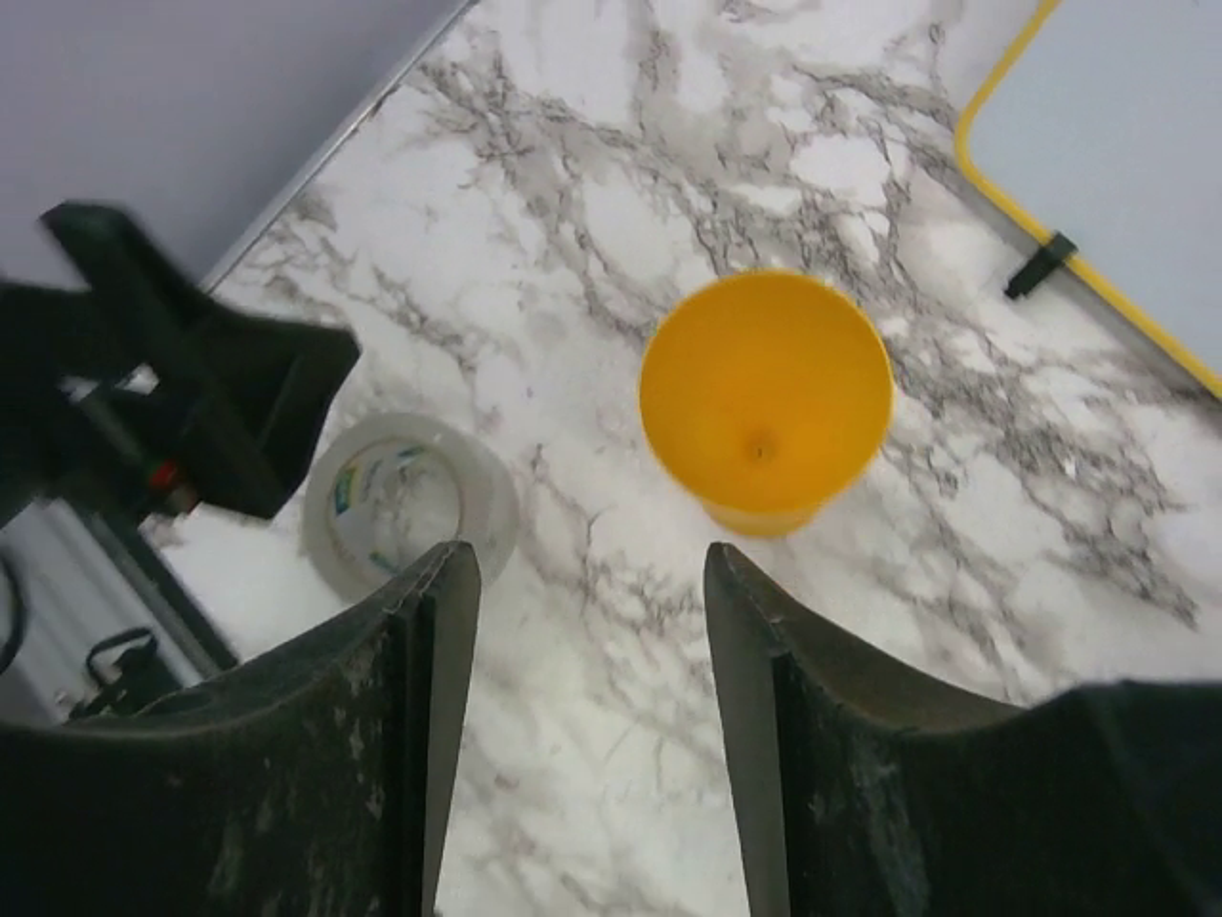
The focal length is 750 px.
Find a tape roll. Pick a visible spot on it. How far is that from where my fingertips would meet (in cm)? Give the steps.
Where the fingertips would meet: pixel (587, 562), depth ≈ 14.9 cm
Tape roll: pixel (405, 482), depth ≈ 44.6 cm
Forward = object depth - fingertip depth = 44.6 - 14.9 = 29.7 cm
Right of the fingertips ≈ -12.0 cm
Down from the fingertips ≈ -0.8 cm
Total distance = √(forward² + right² + down²) = √(29.7² + (-12.0)² + (-0.8)²) = 32.0 cm
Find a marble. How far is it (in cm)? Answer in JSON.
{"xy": [583, 161], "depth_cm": 45.7}
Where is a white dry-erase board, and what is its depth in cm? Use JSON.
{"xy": [1089, 134], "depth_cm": 33.7}
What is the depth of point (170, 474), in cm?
22.9
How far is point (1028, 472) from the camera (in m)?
0.376
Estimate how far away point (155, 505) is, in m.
0.226
